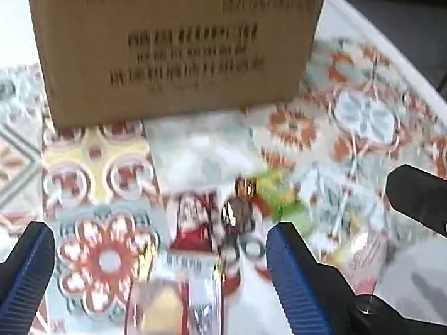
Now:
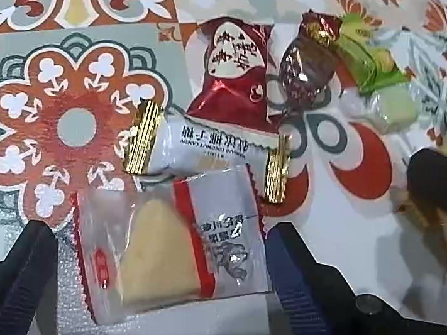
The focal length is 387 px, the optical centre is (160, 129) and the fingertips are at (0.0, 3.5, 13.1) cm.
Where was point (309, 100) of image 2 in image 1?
[239, 232]
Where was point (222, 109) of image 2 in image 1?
[187, 246]
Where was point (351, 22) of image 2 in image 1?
[269, 174]
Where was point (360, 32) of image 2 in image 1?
[274, 182]
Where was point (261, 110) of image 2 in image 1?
[208, 245]
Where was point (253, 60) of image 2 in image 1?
[201, 217]
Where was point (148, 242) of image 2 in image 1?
[161, 305]
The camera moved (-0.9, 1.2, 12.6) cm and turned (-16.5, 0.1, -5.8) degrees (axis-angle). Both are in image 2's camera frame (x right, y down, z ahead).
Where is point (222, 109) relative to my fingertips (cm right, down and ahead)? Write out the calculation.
Match in image 1: (187, 246)
Lens distortion: small
With the camera's turn undone = (187, 246) rotated by (16.5, -0.1, 5.8) degrees = (179, 133)
Parallax in x = 179 - 222 = -43 px
Pixels from centre = 179 - 160 = 19 px
Depth = (focal length * move right - pixels from centre * move ahead) / parallax = (387 * (-0.9) - 19 * 12.6) / (-43) = (-348.3 - 239.4) / (-43) = -587.7 / (-43) = 13.7 cm
Right of the camera = (x - centre x) * depth / focal length = (222 - 160) * 13.7 / 387 = 2.2 cm
Down from the camera = (y - centre y) * depth / focal length = (109 - 129) * 13.7 / 387 = -0.7 cm
From the fingertips = (right, down, depth) - fingertips = (2.2, -0.7, 13.7) - (0.0, 3.5, 13.1) = (2.2, -4.2, 0.6) cm
Is that point where the fingertips would close? no
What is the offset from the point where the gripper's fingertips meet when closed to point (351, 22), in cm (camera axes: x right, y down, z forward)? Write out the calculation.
Match in image 1: (269, 174)
Lens distortion: too large to triangulate
Depth by eye ~ 16.9 cm
Right of the camera ~ 9.5 cm
Down from the camera ~ -5.3 cm
From the fingertips = (right, down, depth) - fingertips = (9.5, -5.3, 16.9) - (0.0, 3.5, 13.1) = (9.5, -8.8, 3.8) cm
Is that point where the fingertips would close? no
